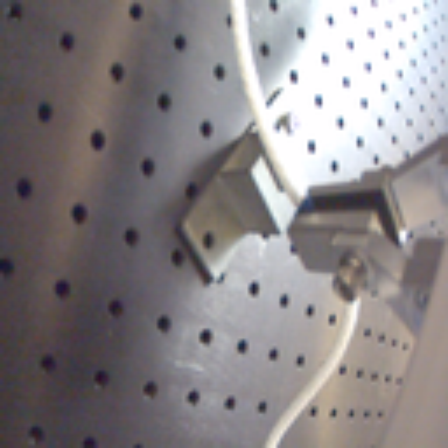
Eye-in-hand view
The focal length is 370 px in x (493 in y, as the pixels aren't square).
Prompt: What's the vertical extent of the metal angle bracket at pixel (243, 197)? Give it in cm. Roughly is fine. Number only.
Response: 3

